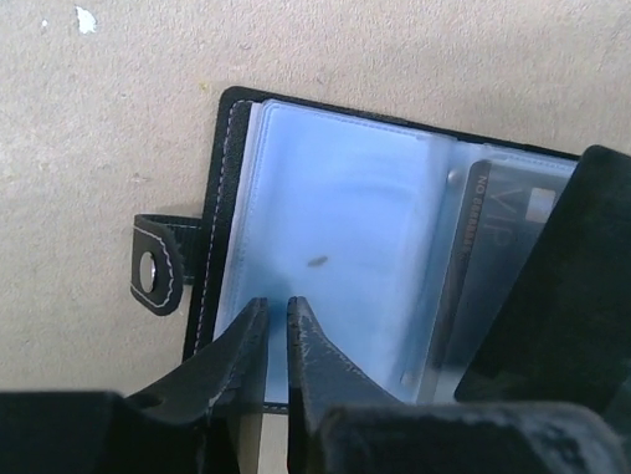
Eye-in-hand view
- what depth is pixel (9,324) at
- 5.7 in.
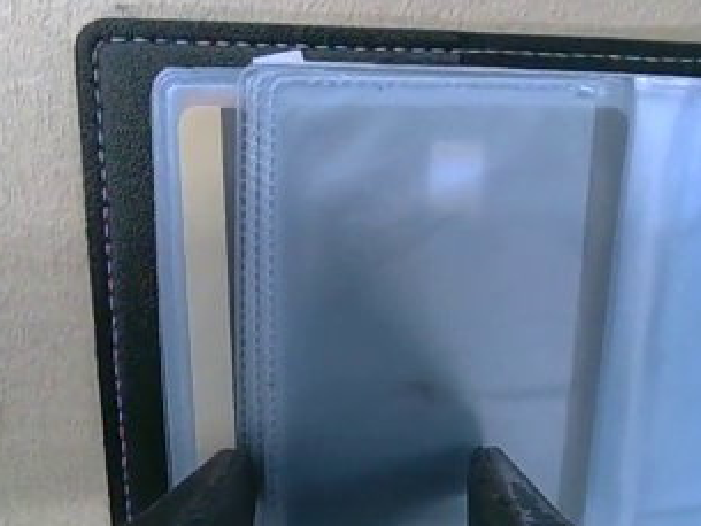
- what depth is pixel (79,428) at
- 6.3 in.
